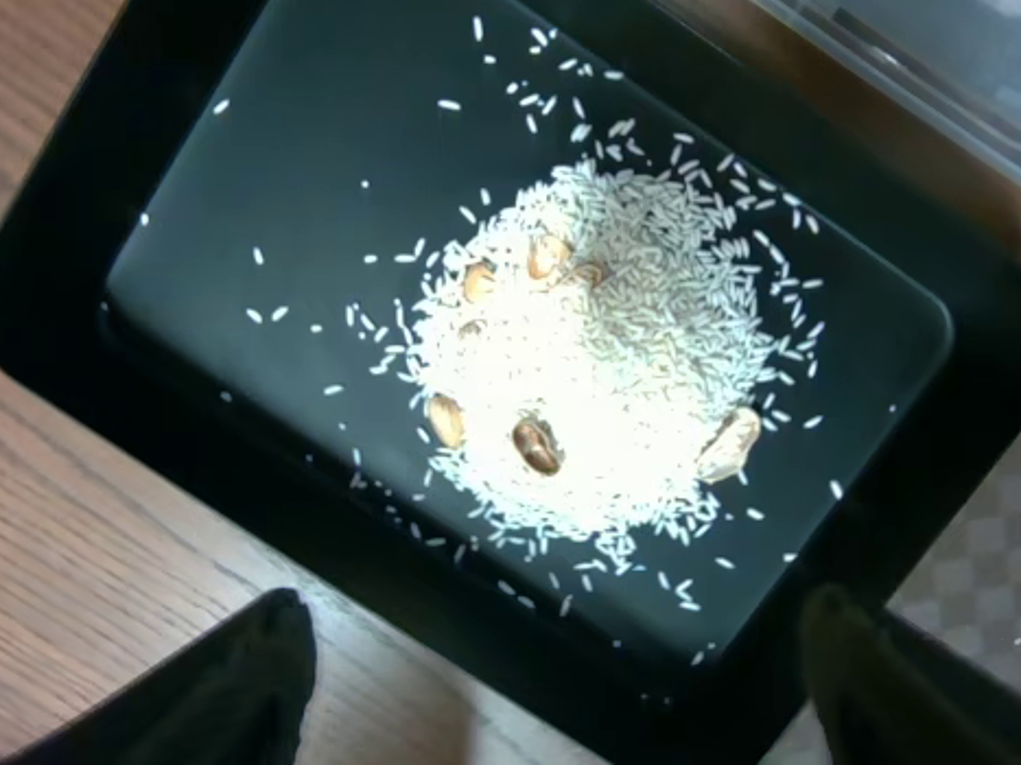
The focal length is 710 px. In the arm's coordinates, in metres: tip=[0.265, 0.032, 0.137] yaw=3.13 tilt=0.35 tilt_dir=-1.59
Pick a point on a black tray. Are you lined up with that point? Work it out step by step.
Black tray: at (88, 219)
Going straight down, the gripper lands at: (547, 433)
Error right in the picture ≈ -0.143 m
Error up in the picture ≈ 0.066 m
Picture right, in the arm's axes = (cos(yaw), sin(yaw)) = (cos(3.13), sin(3.13)) = (-1.000, 0.012)
Picture up, in the arm's axes = (-sin(yaw), cos(yaw)) = (-0.012, -1.000)
Move = error right · picture right + error up · picture up = -0.143 · (-1.000, 0.012) + 0.066 · (-0.012, -1.000) = (0.142, -0.068) m
Goal = tip + move = (0.265, 0.032) + (0.142, -0.068) = (0.407, -0.036) m
Length of the move = √(0.142² + (-0.068)²) = 0.157 m
Lined up (within 0.02 m)? 0.157 ≥ 0.02, so no
